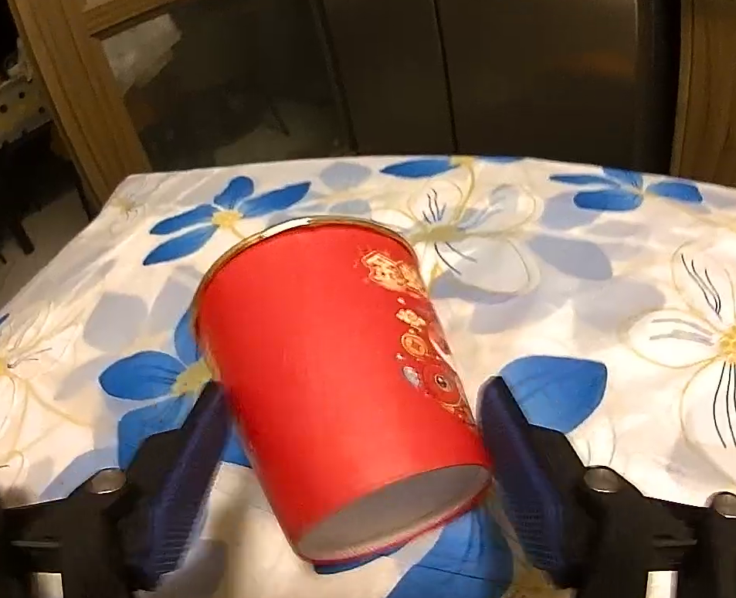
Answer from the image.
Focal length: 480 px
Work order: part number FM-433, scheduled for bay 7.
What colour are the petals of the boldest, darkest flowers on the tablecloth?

Those petals are blue.

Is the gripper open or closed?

The gripper is open, with its fingers apart on either side of an object.

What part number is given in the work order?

The part number is FM-433.

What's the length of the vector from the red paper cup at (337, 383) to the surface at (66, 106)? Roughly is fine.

906 millimeters

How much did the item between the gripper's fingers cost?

Can't tell from the photo.

